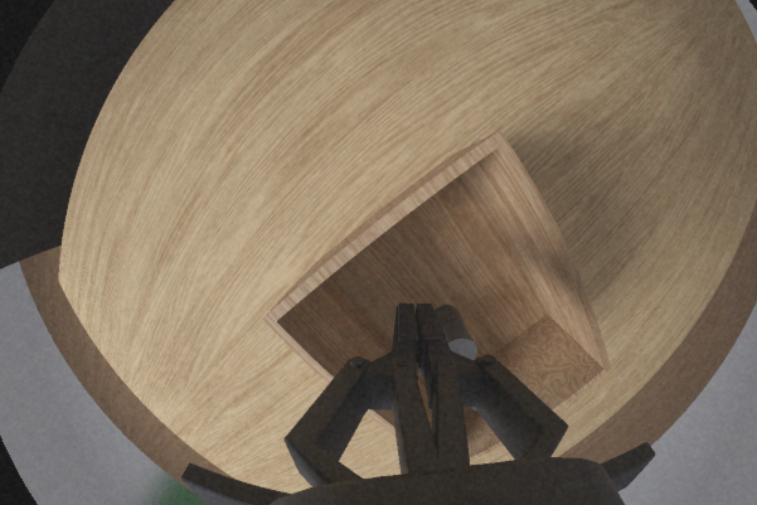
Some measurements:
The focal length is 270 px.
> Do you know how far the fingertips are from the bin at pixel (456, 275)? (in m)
The gap between the jaw tips and the bin is about 0.077 m.
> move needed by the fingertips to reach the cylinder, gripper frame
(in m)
The move that takes the tool tip to the cylinder, in its own frame, is 0.029 m right, 0.023 m down and 0.025 m forward.
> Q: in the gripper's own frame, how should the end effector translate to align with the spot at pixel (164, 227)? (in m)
Depth aside, aligning with the spot at pixel (164, 227) needs a move of 0.228 m left and 0.047 m up.
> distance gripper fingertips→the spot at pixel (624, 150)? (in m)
The spot at pixel (624, 150) sits 0.246 m from the gripper's fingertips.
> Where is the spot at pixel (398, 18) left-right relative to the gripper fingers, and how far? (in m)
The left-right offset of the spot at pixel (398, 18) with respect to the end effector is 0.007 m left.
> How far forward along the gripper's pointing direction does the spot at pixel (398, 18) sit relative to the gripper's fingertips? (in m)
The forward offset of the spot at pixel (398, 18) from the gripper's fingertips along the gripper's axis is 0.073 m.
